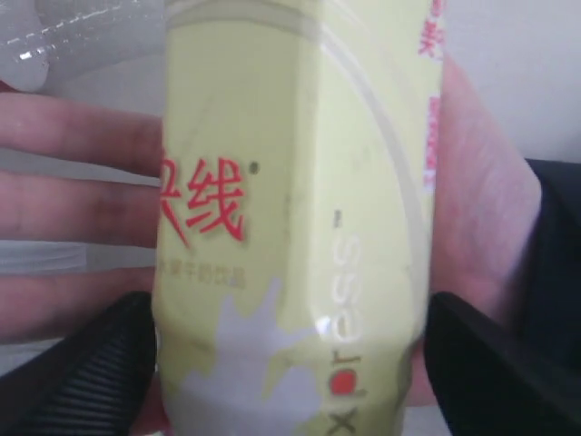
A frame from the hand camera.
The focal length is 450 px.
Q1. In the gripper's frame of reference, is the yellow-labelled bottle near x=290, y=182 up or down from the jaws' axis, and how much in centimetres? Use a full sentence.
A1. To bring the jaws onto the yellow-labelled bottle vertically in the wrist view, the gripper should travel 5.0cm up.

